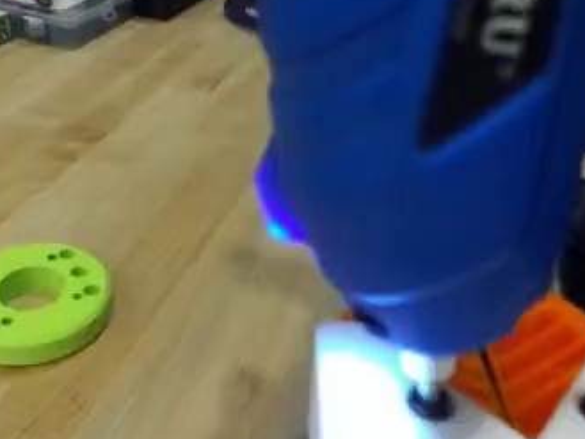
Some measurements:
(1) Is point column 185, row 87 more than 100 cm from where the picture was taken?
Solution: No.
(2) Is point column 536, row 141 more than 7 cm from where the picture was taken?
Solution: Yes.
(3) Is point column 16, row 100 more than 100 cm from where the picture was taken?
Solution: No.
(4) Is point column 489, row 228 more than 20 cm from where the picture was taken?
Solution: No.
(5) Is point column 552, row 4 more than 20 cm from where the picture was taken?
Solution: No.
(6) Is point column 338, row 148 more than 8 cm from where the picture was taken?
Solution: Yes.
